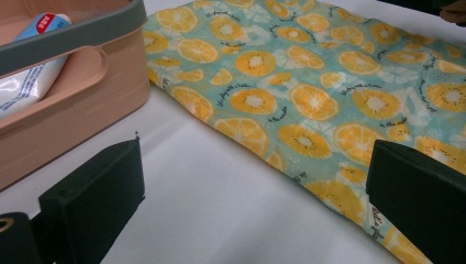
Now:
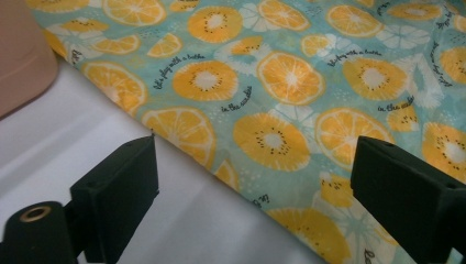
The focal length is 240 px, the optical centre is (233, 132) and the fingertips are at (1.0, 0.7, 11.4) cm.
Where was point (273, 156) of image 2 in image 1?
[307, 149]
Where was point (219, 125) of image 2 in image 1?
[268, 129]
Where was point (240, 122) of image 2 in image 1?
[281, 129]
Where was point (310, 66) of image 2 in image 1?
[327, 94]
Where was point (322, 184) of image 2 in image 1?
[341, 168]
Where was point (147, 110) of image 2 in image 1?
[218, 118]
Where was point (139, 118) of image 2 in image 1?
[211, 123]
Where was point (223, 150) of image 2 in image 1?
[273, 143]
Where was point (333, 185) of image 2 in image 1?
[349, 170]
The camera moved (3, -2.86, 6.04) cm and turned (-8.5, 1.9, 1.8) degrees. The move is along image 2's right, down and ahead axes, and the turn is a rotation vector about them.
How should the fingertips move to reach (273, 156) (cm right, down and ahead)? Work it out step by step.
Same point in image 1: (307, 149)
Lens distortion: small
Corrected for the turn = (307, 149) rotated by (8.5, -1.9, -1.8) degrees = (298, 111)
Parallax in y = 111 - 156 = -45 px
Pixels from centre = 111 - 132 = -21 px
Depth = (focal length × move down - pixels from centre × move ahead) / parallax = (240 × (-2.86) - (-21) × 6.04) / (-45) = (-686.4 - (-126.84)) / (-45) = -559.56 / (-45) = 12.4 cm
Right of the camera = (x - centre x) × depth / focal length = (273 - 233) × 12.4 / 240 = 2.1 cm
Down from the camera = (y - centre y) × depth / focal length = (156 - 132) × 12.4 / 240 = 1.2 cm
Offset = (right, down, depth) - fingertips = (2.1, 1.2, 12.4) - (1.0, 0.7, 11.4) = (1.1, 0.5, 1.0) cm
Between the fingers? maybe
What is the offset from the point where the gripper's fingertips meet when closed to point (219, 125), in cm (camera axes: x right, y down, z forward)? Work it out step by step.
Same point in image 1: (268, 129)
Lens distortion: small
Corrected for the turn = (268, 129) rotated by (8.5, -1.9, -1.8) degrees = (260, 92)
Parallax in x = 260 - 219 = 41 px
Pixels from centre = 260 - 233 = 27 px
Depth = (focal length × move right - pixels from centre × move ahead) / parallax = (240 × 3 - 27 × 6.04) / 41 = (720 - 163.08) / 41 = 556.92 / 41 = 13.6 cm
Right of the camera = (x - centre x) × depth / focal length = (219 - 233) × 13.6 / 240 = -0.8 cm
Down from the camera = (y - centre y) × depth / focal length = (125 - 132) × 13.6 / 240 = -0.4 cm
Offset = (right, down, depth) - fingertips = (-0.8, -0.4, 13.6) - (1.0, 0.7, 11.4) = (-1.8, -1.1, 2.2) cm
Between the fingers? no
